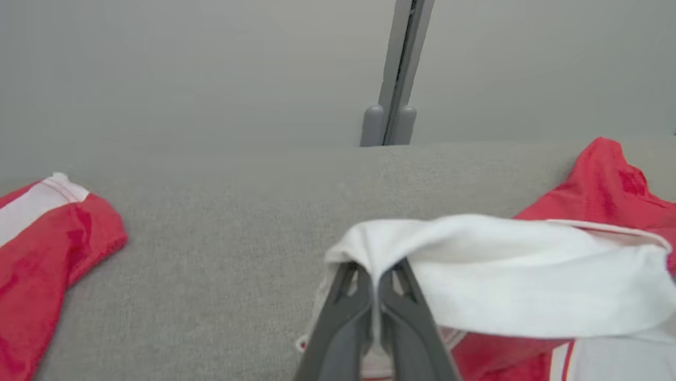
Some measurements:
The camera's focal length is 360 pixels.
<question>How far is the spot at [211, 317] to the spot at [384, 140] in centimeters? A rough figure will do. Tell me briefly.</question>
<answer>60 cm or so.</answer>
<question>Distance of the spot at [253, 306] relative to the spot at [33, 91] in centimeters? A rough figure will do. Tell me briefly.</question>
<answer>56 cm</answer>
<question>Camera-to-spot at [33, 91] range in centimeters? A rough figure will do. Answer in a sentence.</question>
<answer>It's 58 cm away.</answer>
